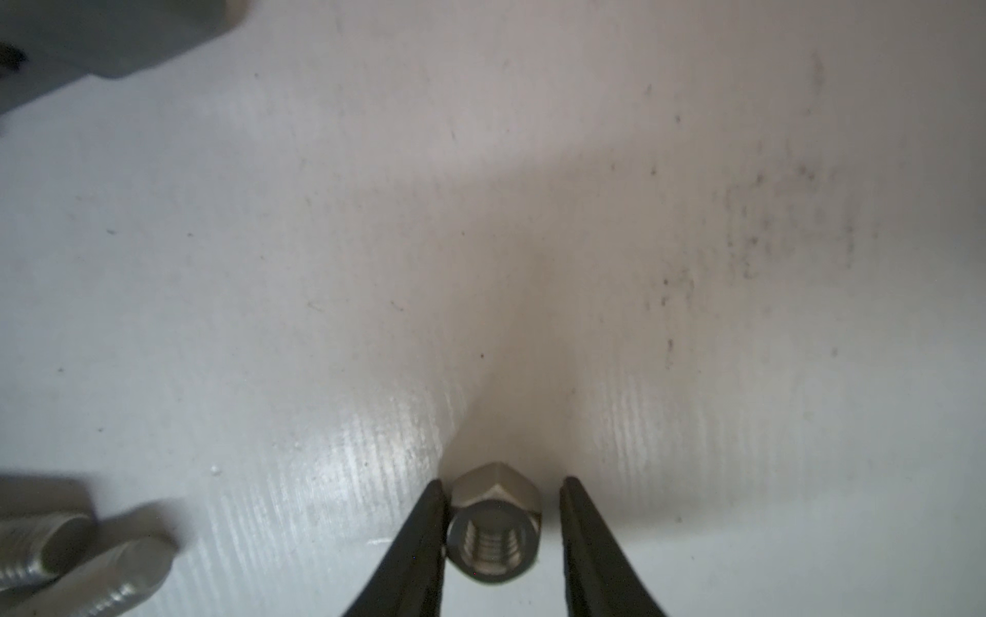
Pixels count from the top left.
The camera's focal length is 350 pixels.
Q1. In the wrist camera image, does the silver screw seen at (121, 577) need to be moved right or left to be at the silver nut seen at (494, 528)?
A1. right

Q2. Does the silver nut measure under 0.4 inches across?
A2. no

